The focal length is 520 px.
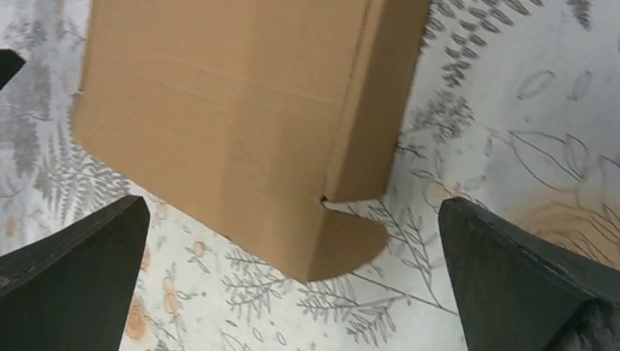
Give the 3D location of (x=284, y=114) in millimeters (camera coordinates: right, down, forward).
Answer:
(-10, -23, 191)

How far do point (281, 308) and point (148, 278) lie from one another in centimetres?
11.0

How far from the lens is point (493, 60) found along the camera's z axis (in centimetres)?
17.2

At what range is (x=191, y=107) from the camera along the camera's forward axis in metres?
0.23

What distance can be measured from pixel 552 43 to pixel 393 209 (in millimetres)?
79

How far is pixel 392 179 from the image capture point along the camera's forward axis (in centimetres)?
19.9

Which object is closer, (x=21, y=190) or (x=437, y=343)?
(x=437, y=343)

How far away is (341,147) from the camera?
0.18 meters

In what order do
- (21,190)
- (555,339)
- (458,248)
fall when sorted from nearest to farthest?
(555,339) < (458,248) < (21,190)

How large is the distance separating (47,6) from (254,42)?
29.7 centimetres

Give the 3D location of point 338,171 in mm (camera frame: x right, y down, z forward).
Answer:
(9, -2, 177)

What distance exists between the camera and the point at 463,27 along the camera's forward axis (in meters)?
0.18

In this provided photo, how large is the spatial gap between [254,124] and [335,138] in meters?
0.04

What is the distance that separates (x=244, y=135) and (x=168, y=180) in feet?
0.18

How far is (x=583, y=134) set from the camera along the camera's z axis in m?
0.15

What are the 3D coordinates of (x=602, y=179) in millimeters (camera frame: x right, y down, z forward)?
(85, 1, 152)

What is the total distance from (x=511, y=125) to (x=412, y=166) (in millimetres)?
39

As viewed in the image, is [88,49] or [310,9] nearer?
[310,9]

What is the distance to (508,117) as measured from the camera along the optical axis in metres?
0.17

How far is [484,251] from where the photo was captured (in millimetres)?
118

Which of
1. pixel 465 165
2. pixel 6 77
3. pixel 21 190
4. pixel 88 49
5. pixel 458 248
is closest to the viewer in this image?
pixel 458 248

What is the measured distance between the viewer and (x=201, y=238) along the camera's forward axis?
275 millimetres

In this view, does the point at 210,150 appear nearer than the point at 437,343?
No
